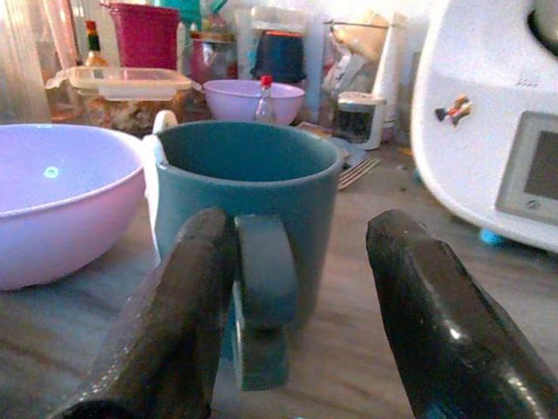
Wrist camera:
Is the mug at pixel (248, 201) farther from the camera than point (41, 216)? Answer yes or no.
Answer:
no
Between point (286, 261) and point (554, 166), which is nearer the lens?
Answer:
point (286, 261)
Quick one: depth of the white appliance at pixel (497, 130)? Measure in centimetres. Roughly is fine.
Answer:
25
